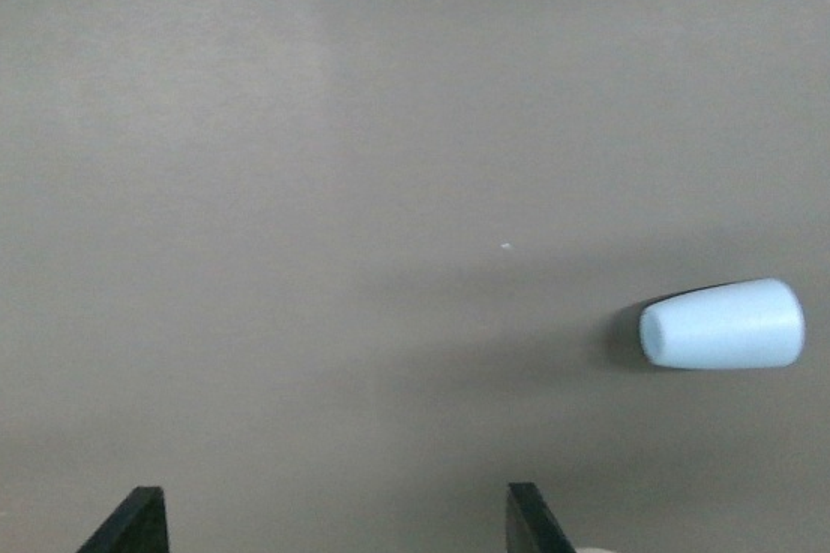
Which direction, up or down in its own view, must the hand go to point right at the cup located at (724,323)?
Up, as the camera sees it.

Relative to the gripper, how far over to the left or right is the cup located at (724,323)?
From here, 12 inches right.

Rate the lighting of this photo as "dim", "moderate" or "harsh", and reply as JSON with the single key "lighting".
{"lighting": "moderate"}

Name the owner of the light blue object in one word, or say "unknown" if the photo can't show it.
Unknown

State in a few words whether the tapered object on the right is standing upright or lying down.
Lying on its side

